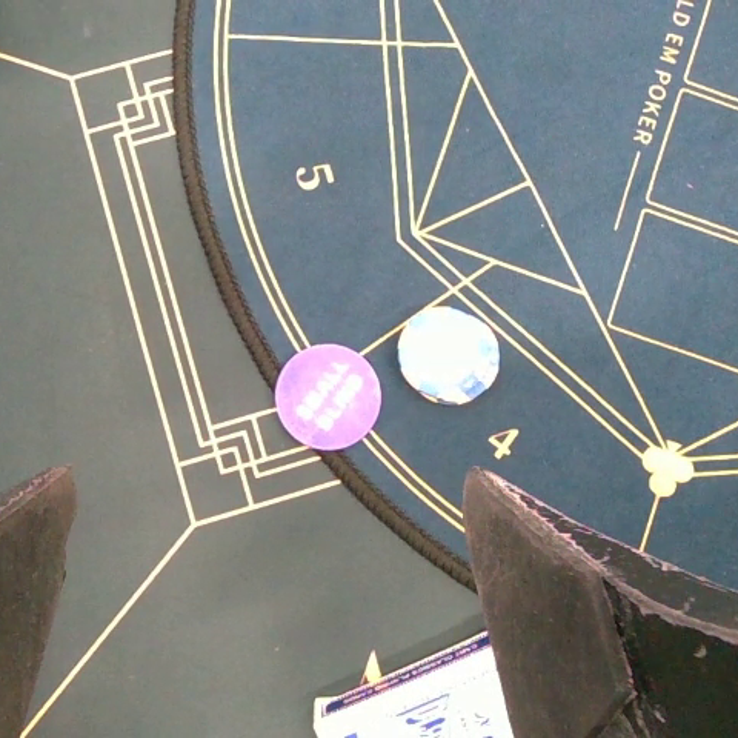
Prompt: Hey, is the hand aimed at the chip at x=449, y=360 to within about 5 cm? True or false?
Response: false

Prompt: Q: how far are the fingertips from the purple-blue disc?
Response: 15.0 cm

Prompt: What's the remaining forward stroke to the chip at x=449, y=360?
Response: 11.7 cm

